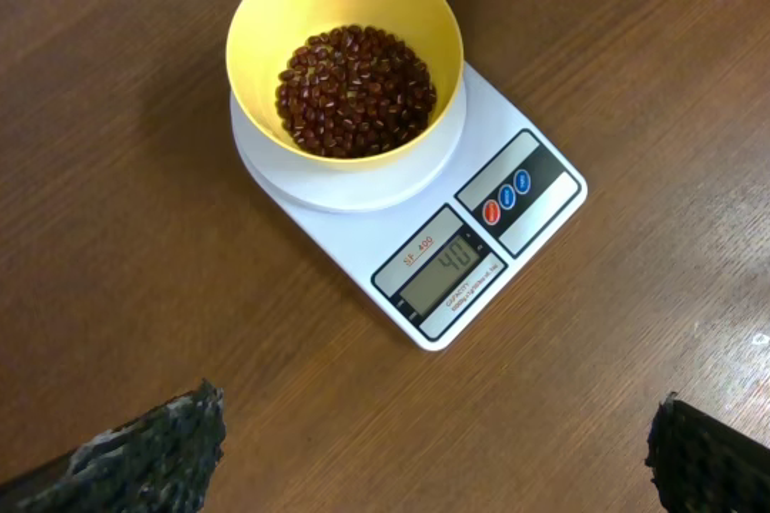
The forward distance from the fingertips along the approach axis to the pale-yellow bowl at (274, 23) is 214 millimetres.
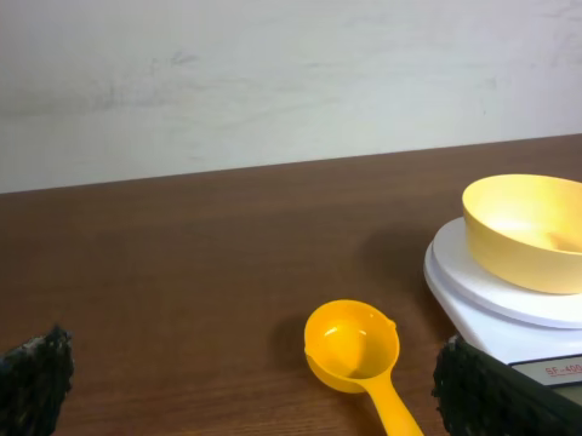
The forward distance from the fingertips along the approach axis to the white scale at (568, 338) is 133 millimetres.
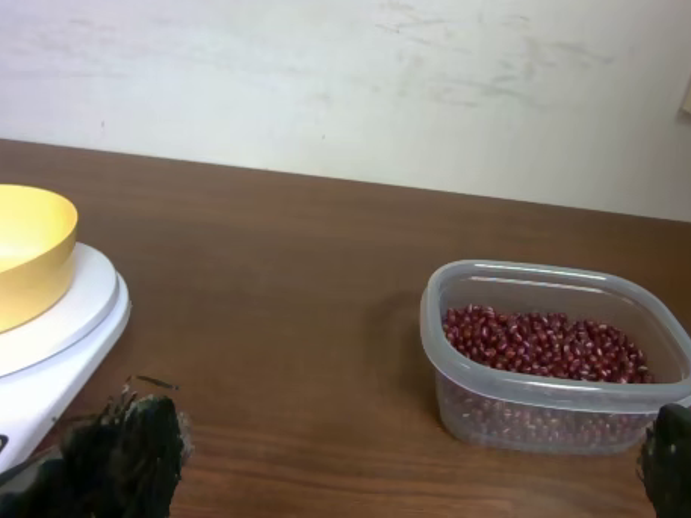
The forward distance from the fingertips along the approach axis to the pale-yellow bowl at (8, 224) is 225 millimetres.
